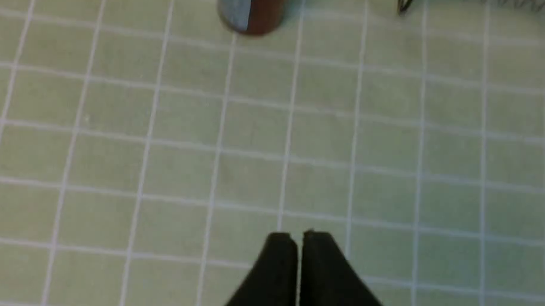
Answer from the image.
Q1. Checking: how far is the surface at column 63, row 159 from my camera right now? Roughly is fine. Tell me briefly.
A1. Estimated at 37 centimeters.

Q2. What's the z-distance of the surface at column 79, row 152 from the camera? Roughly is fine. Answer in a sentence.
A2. It's 37 centimeters away.

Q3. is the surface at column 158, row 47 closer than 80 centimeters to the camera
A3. yes

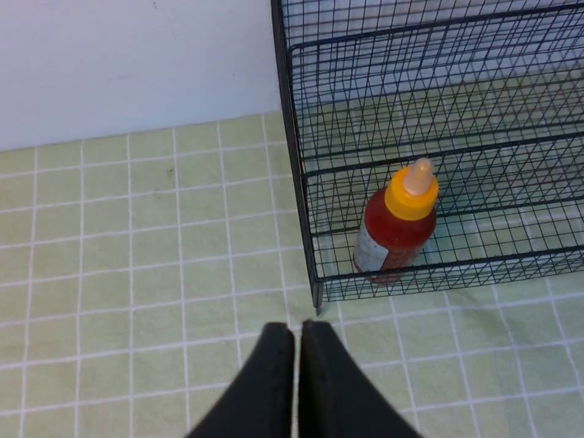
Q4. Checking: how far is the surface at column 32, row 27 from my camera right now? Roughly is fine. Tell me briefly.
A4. Estimated at 43 centimeters.

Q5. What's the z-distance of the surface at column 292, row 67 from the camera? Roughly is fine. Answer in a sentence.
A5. It's 52 centimeters away.

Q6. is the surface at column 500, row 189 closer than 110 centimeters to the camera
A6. yes

